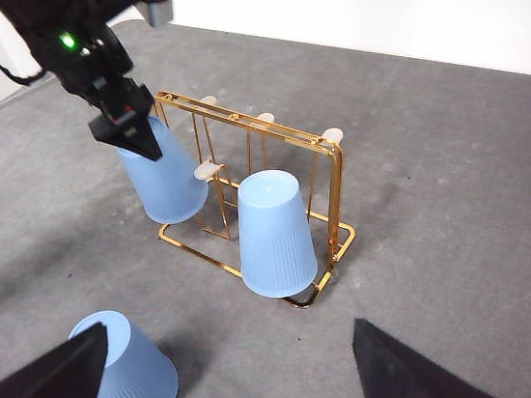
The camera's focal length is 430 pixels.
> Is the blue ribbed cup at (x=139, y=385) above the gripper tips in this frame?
No.
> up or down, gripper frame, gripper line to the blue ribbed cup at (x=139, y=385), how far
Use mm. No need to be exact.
Measured in the wrist cam image, the blue ribbed cup at (x=139, y=385)'s vertical distance from the end effector's aim line is 193 mm down.
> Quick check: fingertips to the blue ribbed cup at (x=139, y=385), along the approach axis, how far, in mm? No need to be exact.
In the gripper's forward direction, the gap from the tips to the blue ribbed cup at (x=139, y=385) measures 203 mm.
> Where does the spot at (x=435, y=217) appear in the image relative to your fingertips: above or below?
The spot at (x=435, y=217) appears above the fingertips in the image.
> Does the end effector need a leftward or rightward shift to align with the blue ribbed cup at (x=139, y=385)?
To reach the blue ribbed cup at (x=139, y=385), the hand has to go left.
